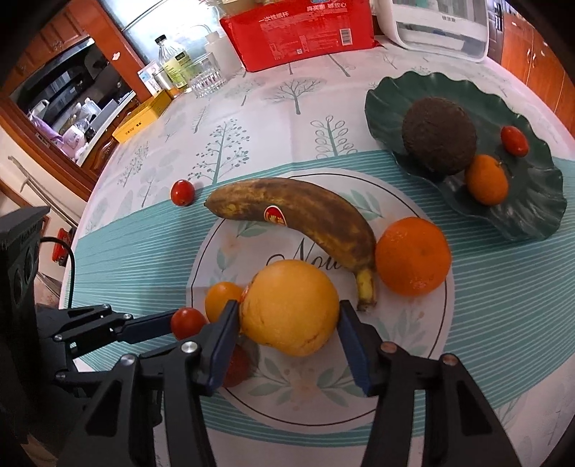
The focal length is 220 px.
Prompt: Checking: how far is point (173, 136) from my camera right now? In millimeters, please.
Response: Its depth is about 316 mm.

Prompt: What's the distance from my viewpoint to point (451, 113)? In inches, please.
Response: That's 3.9 in.

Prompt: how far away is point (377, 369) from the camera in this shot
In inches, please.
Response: Around 2.6 in.

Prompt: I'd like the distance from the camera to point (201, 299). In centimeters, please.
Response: Somewhere near 16.6 cm.

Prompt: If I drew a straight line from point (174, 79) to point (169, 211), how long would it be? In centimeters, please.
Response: Somewhere around 46.1 cm.

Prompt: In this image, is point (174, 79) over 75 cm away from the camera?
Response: no

